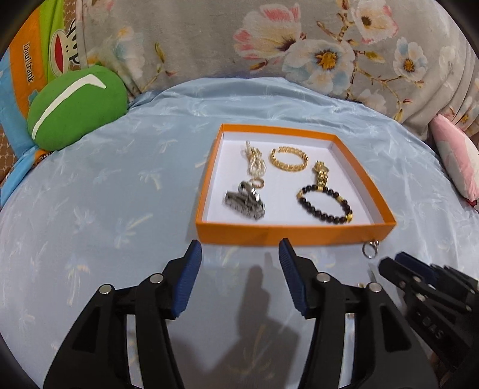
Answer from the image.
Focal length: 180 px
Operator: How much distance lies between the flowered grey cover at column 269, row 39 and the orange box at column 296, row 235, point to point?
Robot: 49.0 cm
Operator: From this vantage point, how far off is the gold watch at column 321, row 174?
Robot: 23.7 cm
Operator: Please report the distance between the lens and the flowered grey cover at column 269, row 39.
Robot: 35.2 cm
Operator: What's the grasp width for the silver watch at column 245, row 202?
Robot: 3.7 cm
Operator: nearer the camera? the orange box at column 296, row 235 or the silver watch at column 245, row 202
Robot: The orange box
